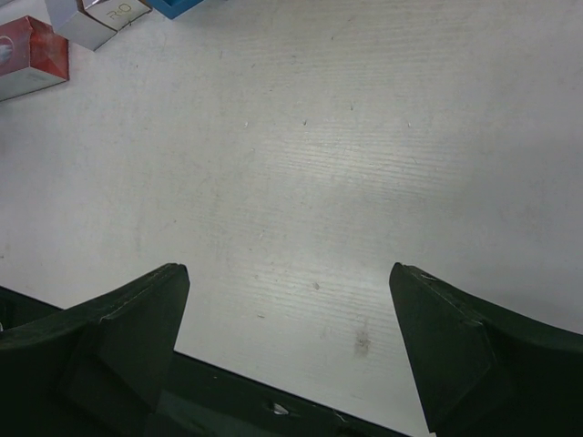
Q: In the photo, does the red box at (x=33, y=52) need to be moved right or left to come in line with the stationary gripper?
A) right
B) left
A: A)
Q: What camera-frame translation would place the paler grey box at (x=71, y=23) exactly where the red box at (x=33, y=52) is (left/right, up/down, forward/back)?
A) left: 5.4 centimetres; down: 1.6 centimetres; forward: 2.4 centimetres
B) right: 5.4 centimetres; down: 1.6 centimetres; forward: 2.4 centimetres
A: A)
